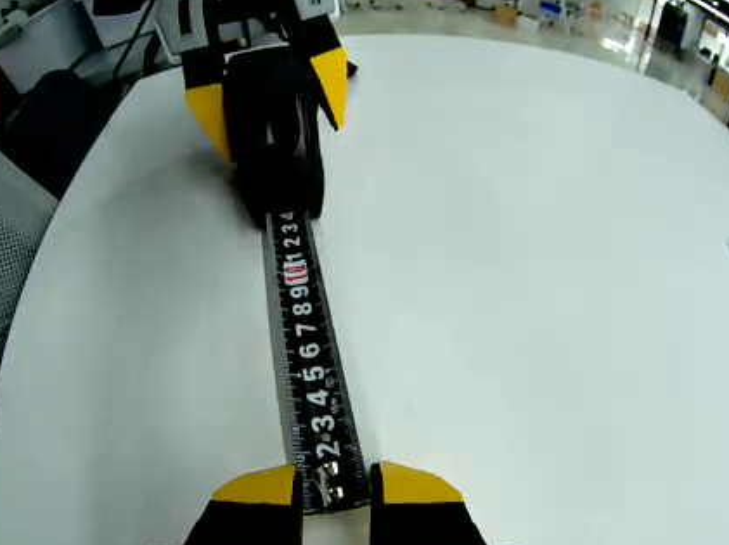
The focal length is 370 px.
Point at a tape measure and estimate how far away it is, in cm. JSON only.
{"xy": [317, 410], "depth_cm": 13.0}
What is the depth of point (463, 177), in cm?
22.2
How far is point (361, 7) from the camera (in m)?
3.001
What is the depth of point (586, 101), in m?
0.315
